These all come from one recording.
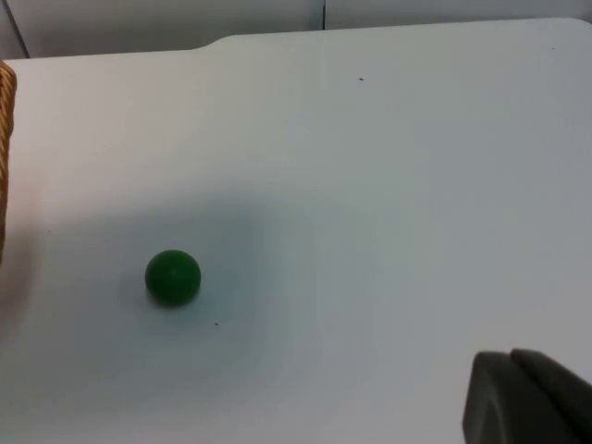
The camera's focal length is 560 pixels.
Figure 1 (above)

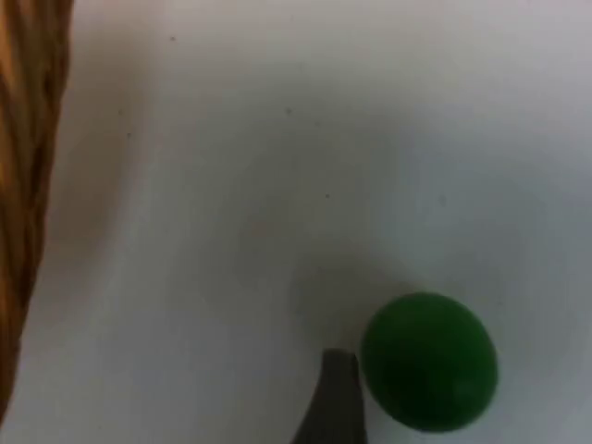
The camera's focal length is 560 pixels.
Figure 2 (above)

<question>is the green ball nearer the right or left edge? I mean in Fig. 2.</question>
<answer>right</answer>
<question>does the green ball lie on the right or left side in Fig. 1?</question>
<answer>left</answer>
